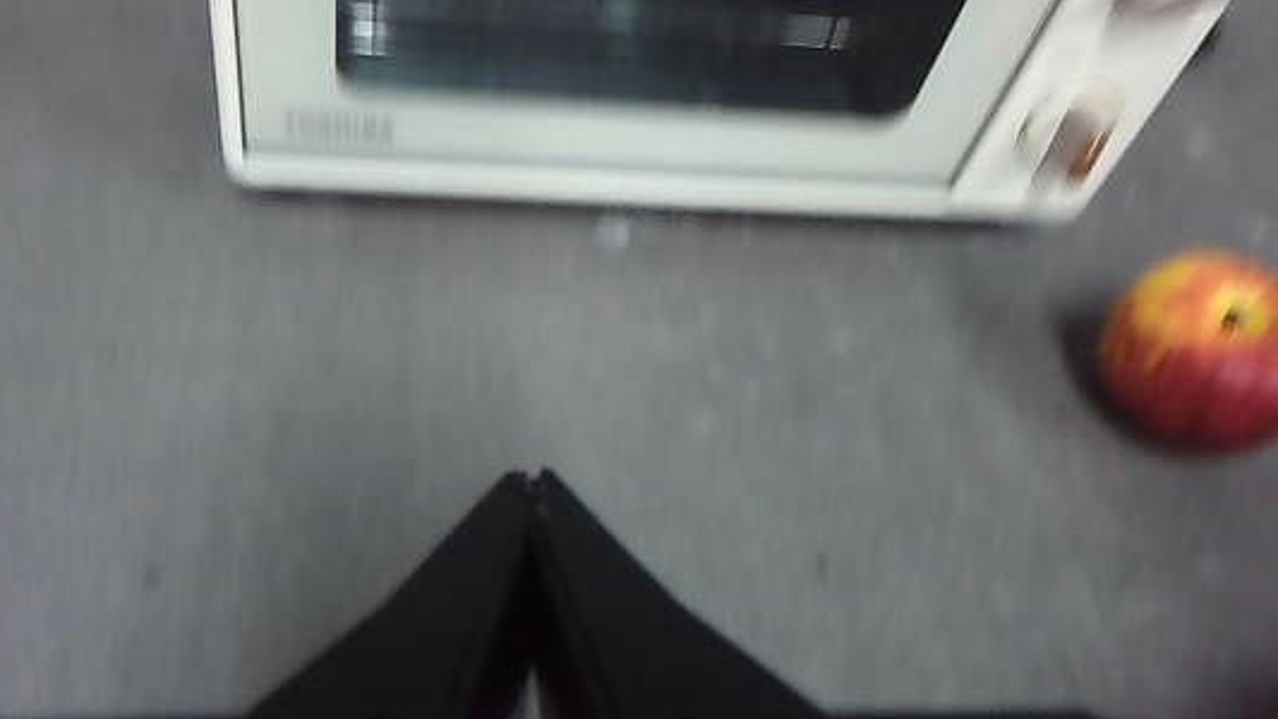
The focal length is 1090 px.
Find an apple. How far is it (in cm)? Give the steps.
Position in the image: (1188, 348)
Edges: (1184, 252), (1184, 449)
Apparent span = 449 − 252 = 197 px
Physical span ≈ 7.5 cm
Distance = focal length × physical span ÷ apparent span = 1090 × 7.5 ÷ 197 = 41.5 cm
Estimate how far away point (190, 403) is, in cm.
38.0
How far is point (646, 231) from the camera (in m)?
0.47
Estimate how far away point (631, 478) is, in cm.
38.6
